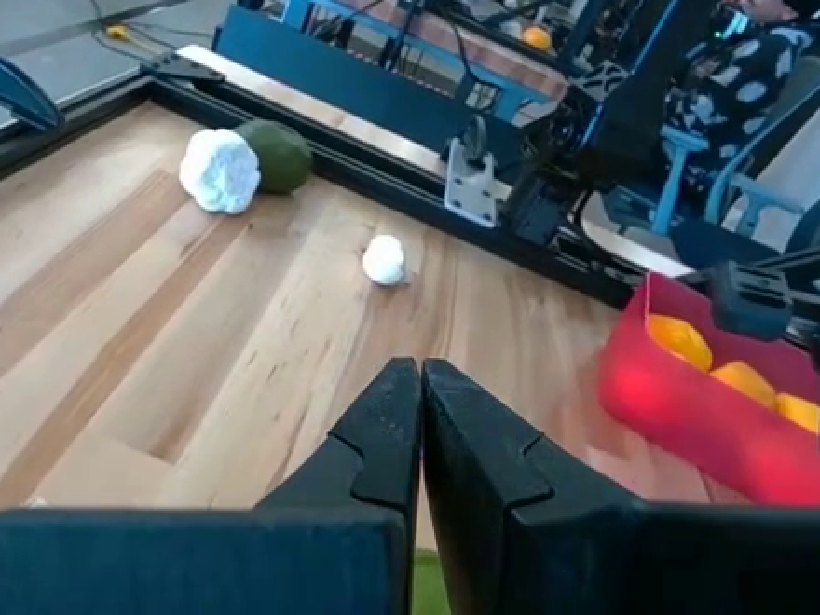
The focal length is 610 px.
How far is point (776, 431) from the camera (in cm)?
37.9
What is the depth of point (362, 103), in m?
1.481
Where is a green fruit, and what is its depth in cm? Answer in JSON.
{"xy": [280, 148], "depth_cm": 46.6}
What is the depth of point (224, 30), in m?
1.527
